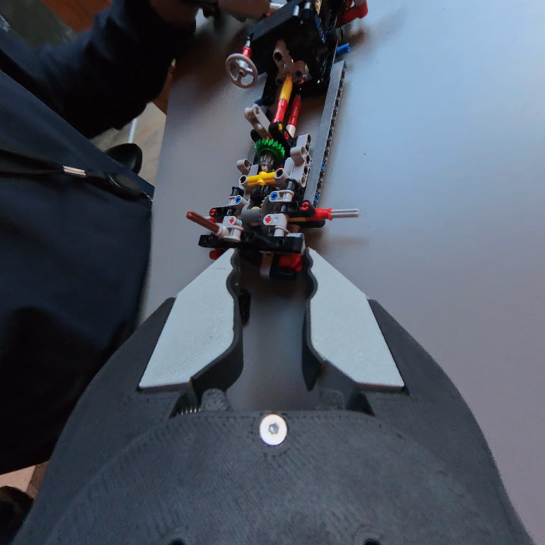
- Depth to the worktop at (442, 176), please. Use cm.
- It's about 13 centimetres away.
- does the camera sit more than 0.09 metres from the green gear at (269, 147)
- Yes.
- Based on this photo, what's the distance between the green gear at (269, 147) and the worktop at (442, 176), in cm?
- Roughly 10 centimetres in a straight line.
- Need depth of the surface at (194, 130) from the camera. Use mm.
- Approximately 265 millimetres.
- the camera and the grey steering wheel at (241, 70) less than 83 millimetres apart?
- No.
